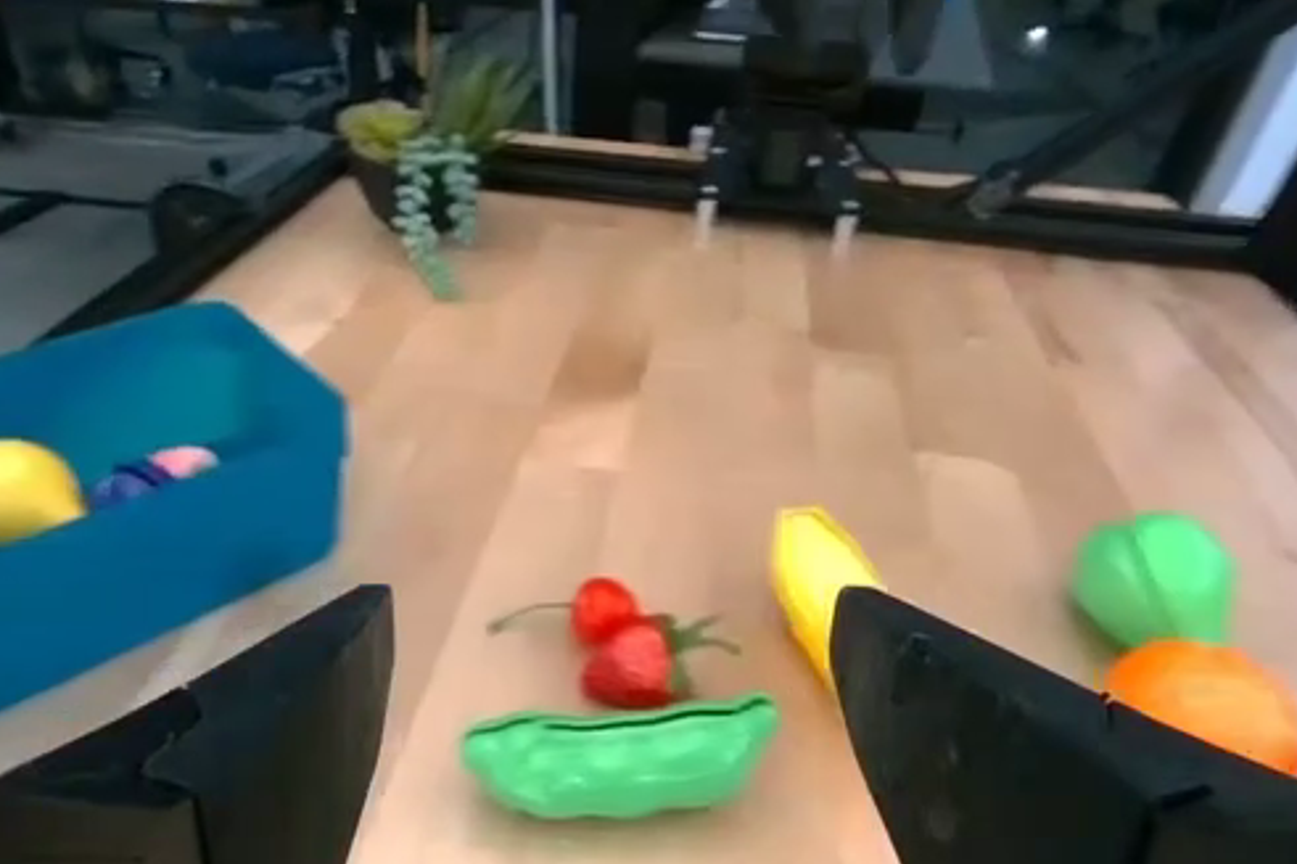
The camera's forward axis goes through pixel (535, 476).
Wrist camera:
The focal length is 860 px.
- Write the position of the yellow banana relative to the camera as x, y, z, in centimetres, using the axes x right, y down, z forward.
= (10.1, 3.0, 30.4)
- What is the 3D position of the green pea pod relative to the camera, given as x, y, z in centimetres with axes x right, y down, z forward?
= (2.9, 8.1, 24.3)
